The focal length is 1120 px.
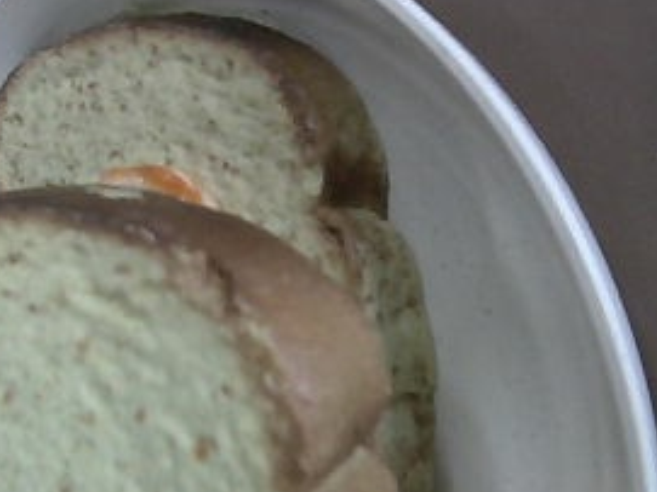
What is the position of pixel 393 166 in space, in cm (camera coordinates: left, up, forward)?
(-1.2, 1.5, 20.8)

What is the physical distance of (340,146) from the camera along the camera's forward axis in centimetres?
19.9

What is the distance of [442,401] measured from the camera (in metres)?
0.211

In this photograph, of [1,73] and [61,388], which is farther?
[1,73]

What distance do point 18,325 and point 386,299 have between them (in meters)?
0.070

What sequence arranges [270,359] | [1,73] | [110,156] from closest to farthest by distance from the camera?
[270,359] → [110,156] → [1,73]

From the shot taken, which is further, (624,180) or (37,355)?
(624,180)

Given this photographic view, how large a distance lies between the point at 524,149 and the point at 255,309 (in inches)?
1.85

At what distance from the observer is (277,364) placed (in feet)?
0.455

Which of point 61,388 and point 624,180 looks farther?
point 624,180

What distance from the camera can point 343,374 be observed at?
147 mm

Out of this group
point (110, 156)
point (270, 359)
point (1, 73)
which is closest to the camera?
point (270, 359)

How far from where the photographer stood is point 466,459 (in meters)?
0.209

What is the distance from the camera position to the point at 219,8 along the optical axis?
0.224 metres

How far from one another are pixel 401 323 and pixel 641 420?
5.3 cm

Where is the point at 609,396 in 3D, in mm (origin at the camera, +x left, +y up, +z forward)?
(-44, -24, 185)

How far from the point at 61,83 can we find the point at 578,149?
0.110 metres

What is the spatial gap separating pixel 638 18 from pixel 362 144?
5.1cm

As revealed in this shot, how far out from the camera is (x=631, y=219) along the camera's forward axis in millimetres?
186

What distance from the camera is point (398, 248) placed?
0.670 feet

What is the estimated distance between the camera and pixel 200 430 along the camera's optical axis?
0.142m

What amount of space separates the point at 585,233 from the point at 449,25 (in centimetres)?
5.8

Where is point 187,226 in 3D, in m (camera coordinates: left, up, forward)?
(0.019, 0.003, 0.148)
